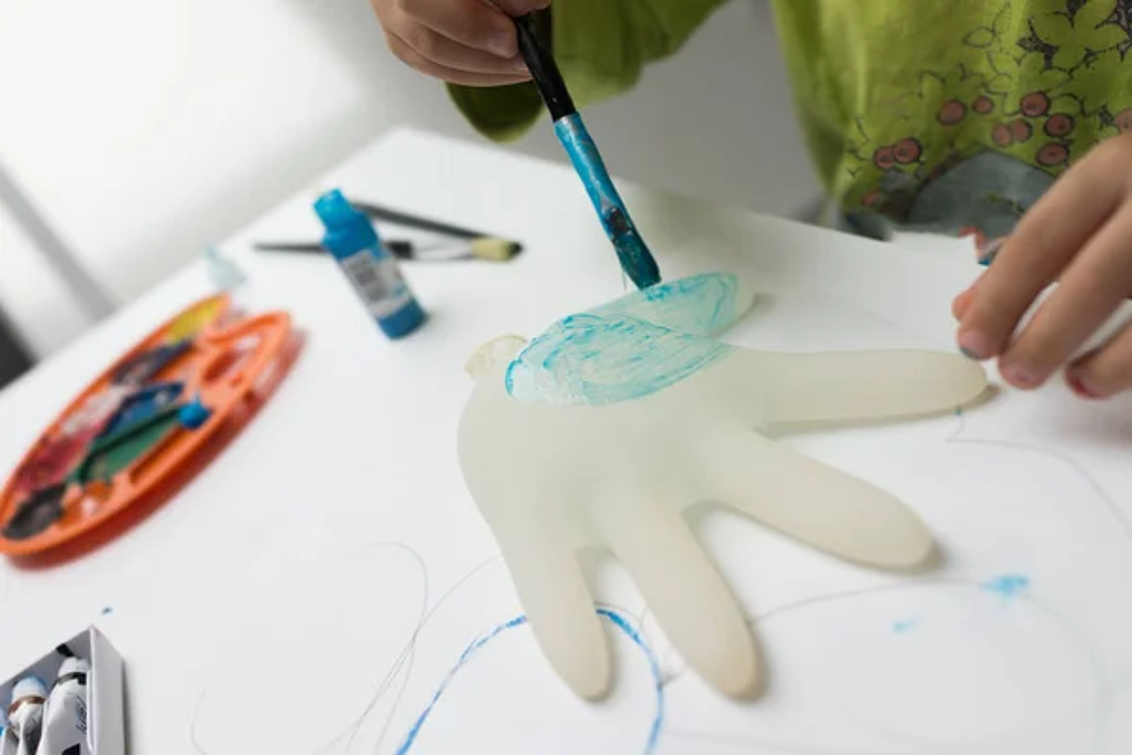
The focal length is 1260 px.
the paintbrush at (x=585, y=157) how wide
Reply in plain English.
My estimate is 0.4 inches.
What's the spatial distance between the blue paint bottle at (x=368, y=265) and the paintbrush at (x=585, y=157)? Reply in plain English.
Around 4.1 inches.
